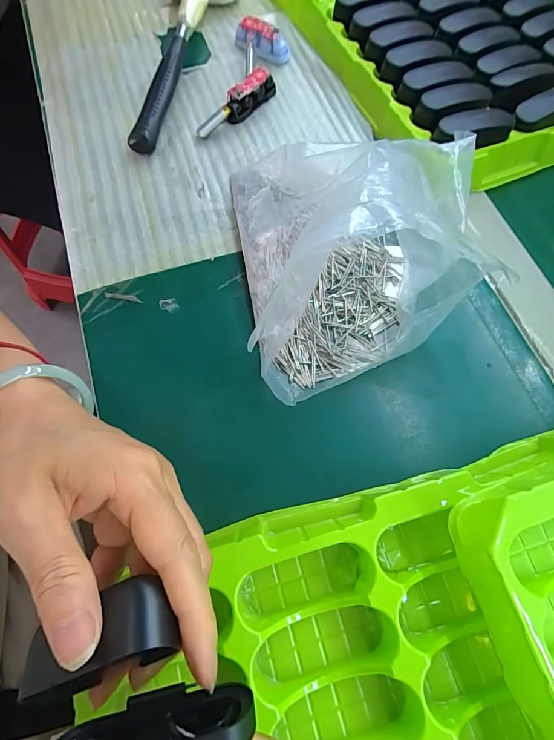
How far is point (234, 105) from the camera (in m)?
0.339
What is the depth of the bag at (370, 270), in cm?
26.6
